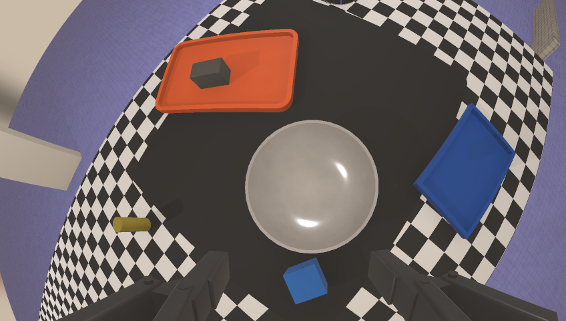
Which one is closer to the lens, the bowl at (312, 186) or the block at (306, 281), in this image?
The block.
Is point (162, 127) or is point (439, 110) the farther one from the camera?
Point (162, 127).
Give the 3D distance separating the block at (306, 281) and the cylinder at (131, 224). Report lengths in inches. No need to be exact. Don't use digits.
Nine inches.
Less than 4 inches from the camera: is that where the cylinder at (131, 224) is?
No.
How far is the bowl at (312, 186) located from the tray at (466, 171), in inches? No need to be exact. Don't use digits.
Eight inches.
